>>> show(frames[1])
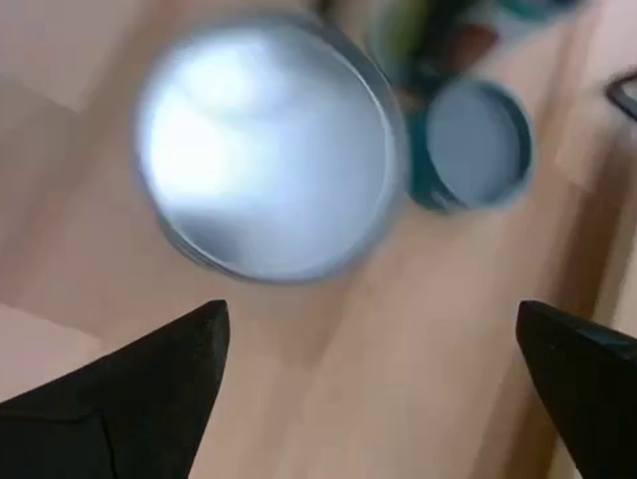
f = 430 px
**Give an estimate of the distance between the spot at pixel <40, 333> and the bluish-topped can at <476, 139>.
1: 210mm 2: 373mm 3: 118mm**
1

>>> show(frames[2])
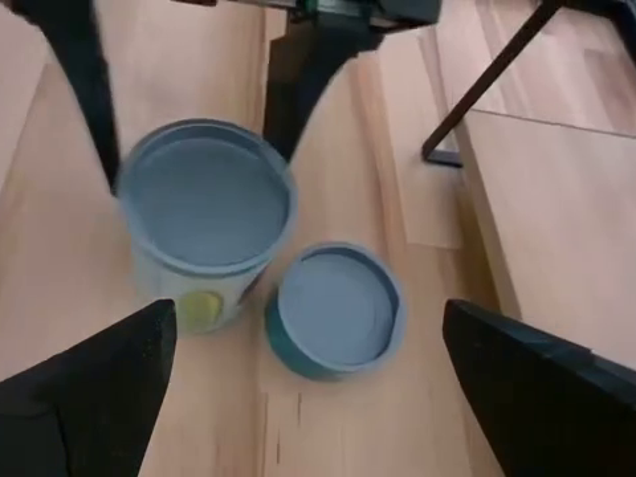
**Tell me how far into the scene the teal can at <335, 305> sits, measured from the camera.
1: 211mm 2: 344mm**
1

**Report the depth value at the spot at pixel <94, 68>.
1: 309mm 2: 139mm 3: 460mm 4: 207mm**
2

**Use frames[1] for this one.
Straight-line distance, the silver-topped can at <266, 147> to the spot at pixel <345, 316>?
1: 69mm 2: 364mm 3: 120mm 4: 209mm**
3

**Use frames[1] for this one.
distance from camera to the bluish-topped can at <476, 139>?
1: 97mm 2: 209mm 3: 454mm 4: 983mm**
2

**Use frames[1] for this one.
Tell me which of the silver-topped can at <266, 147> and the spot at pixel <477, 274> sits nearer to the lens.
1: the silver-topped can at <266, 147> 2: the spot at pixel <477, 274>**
1

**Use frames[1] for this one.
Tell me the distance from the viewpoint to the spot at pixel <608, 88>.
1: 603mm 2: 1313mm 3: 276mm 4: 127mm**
3

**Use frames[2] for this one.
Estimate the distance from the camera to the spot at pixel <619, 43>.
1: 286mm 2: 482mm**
2

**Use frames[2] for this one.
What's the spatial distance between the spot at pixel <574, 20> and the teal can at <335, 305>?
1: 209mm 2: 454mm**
2

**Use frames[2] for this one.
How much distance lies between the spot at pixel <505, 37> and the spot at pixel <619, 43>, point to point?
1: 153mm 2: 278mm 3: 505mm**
1

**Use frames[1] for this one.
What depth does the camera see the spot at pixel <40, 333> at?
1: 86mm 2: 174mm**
2

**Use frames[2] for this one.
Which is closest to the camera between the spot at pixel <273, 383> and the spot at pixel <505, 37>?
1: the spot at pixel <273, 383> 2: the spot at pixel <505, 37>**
1

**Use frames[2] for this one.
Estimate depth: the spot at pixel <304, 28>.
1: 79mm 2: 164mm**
2

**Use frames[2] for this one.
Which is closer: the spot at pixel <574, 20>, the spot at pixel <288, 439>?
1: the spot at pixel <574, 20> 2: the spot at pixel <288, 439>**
2

